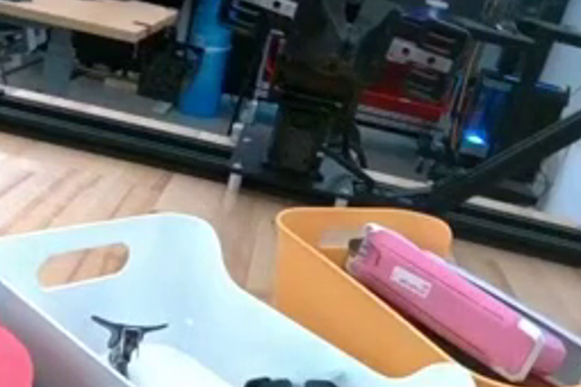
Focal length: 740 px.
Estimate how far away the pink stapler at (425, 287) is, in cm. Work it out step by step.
Real size ≈ 14.4 cm
Edges: (357, 242), (552, 372)
Size in pixels = sqrt((552 - 357)^2 + (372 - 242)^2) = 234 px
Depth = focal length * real size / size in pixels = 740 * 14.4 / 234 = 45.5 cm
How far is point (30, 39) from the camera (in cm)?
306.3
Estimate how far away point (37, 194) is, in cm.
61.3
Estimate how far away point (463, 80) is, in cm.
418.7
